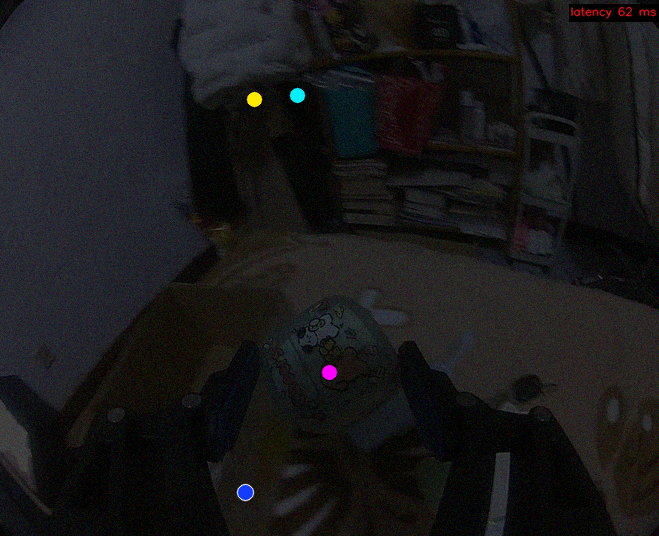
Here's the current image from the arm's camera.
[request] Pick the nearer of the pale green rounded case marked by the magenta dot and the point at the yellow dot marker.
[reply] The pale green rounded case marked by the magenta dot
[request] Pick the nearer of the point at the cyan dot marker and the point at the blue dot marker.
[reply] The point at the blue dot marker
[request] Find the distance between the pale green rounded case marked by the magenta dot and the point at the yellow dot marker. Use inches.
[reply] 38.0 in
